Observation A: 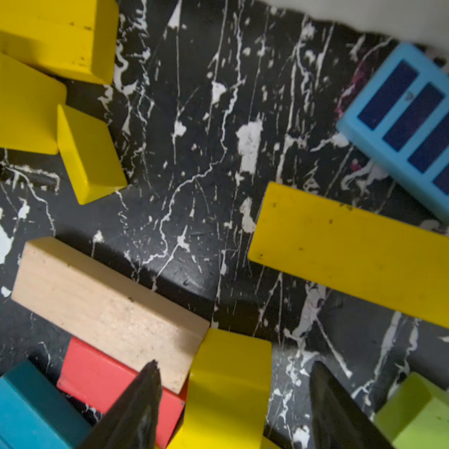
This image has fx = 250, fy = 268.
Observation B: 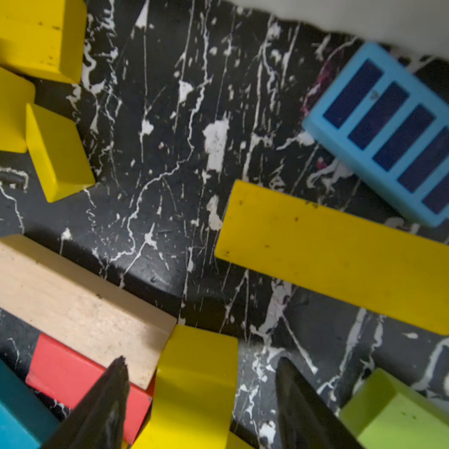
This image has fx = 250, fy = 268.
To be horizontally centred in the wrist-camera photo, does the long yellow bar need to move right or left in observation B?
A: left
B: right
A
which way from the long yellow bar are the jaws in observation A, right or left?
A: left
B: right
A
